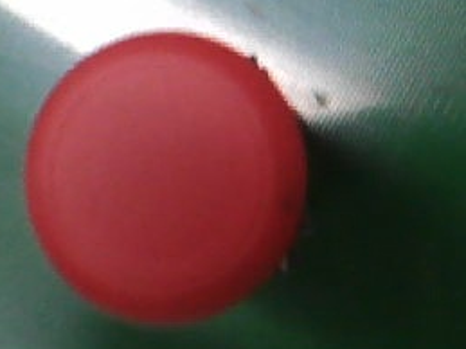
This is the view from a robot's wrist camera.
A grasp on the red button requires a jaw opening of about 38mm.
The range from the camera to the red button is 116mm.
